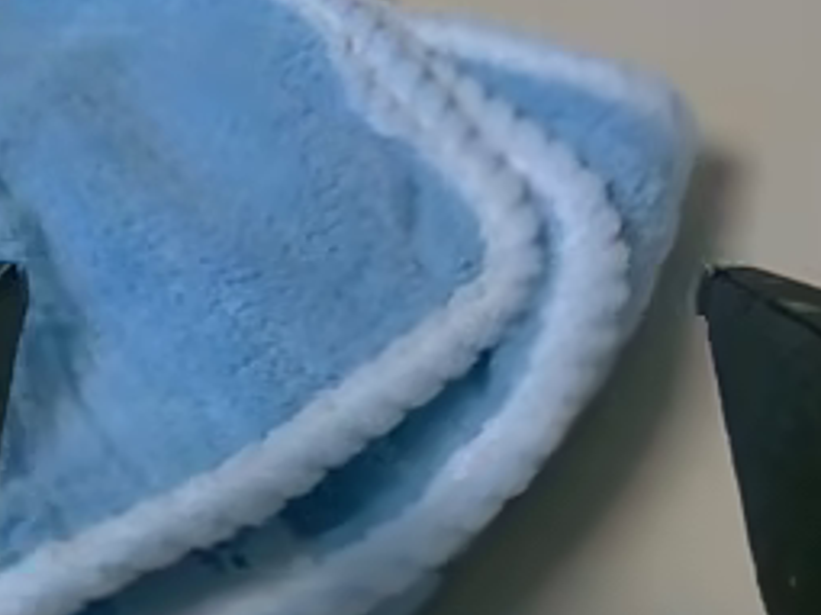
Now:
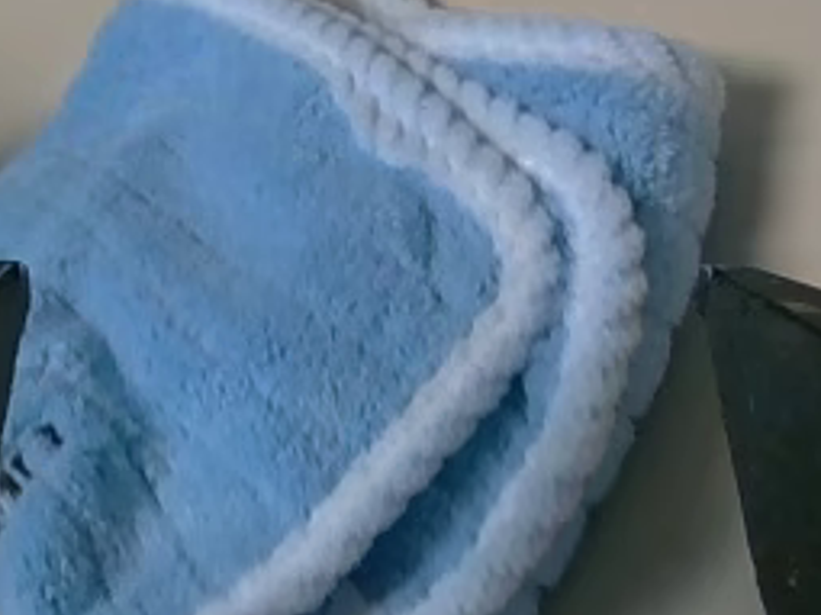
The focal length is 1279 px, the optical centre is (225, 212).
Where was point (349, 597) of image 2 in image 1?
[278, 528]
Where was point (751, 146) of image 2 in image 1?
[705, 207]
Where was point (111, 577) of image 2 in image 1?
[30, 456]
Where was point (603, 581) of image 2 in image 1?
[507, 564]
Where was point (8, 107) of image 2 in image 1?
out of view
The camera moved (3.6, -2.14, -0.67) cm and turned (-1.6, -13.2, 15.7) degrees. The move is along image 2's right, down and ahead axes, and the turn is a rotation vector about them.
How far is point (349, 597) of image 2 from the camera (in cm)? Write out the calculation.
Same point in image 1: (278, 528)
Lens distortion: small
Corrected for the turn = (278, 528) rotated by (1.6, 13.2, -15.7) degrees = (660, 435)
Shift in x = 660 − 349 = 311 px
Pixels from centre = 660 − 225 = 435 px
Depth = (focal length × move right − pixels from centre × move ahead) ÷ shift = (1279 × 3.6 − 435 × (-0.67)) ÷ 311 = (4604.4 − (-291.45)) ÷ 311 = 4895.85 ÷ 311 = 15.7 cm
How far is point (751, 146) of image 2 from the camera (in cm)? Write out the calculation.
Same point in image 1: (705, 207)
Lens distortion: small
Corrected for the turn = (705, 207) rotated by (1.6, 13.2, -15.7) degrees = (1050, -21)
Shift in x = 1050 − 751 = 299 px
Pixels from centre = 1050 − 225 = 825 px
Depth = (focal length × move right − pixels from centre × move ahead) ÷ shift = (1279 × 3.6 − 825 × (-0.67)) ÷ 299 = (4604.4 − (-552.75)) ÷ 299 = 5157.15 ÷ 299 = 17.2 cm
